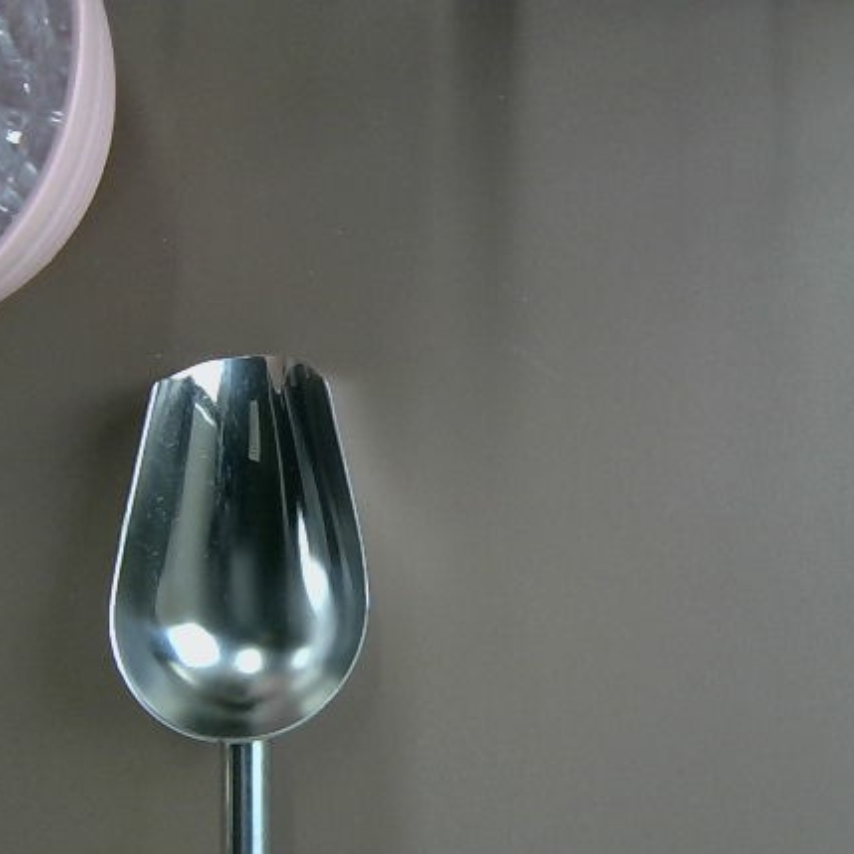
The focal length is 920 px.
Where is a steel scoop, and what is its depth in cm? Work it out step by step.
Location: (239, 576)
Edges: (111, 633), (349, 671)
Size in pixels = √((349 − 111)² + (671 − 633)²) = 241 px
Real size ≈ 9.2 cm
Distance from the camera = focal length × real size / size in pixels = 920 × 9.2 / 241 = 35.1 cm
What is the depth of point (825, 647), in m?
0.376
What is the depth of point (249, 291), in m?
0.379
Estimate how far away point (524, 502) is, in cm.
37.9
